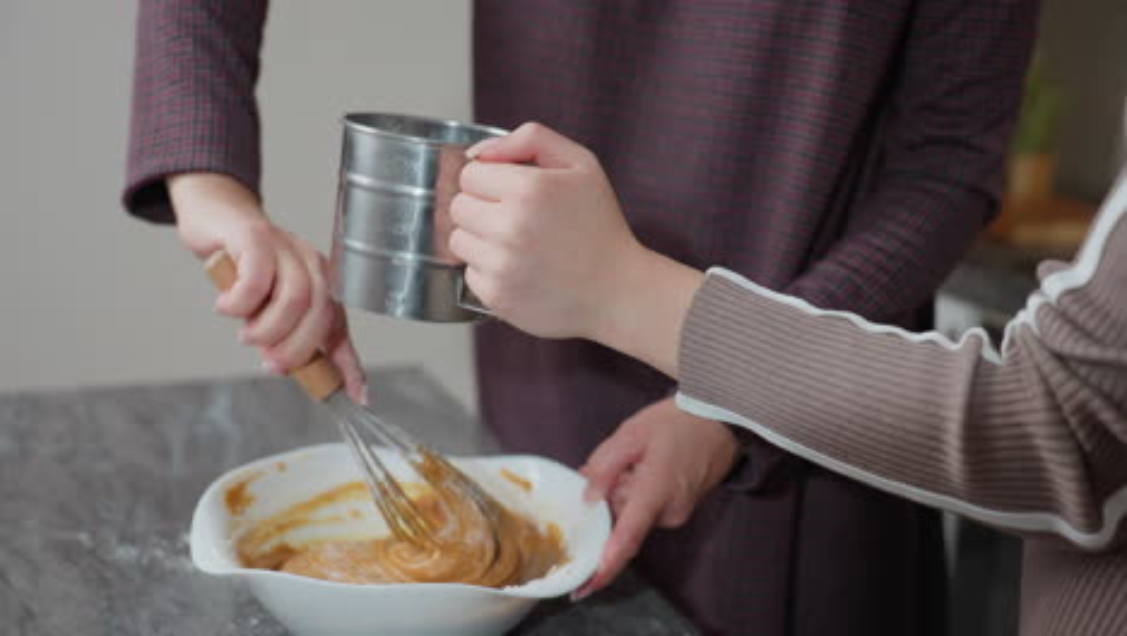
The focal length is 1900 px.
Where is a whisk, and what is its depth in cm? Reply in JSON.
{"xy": [384, 437], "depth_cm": 115.1}
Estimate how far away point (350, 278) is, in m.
1.01
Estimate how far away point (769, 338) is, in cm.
94.9
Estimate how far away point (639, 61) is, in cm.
130.5
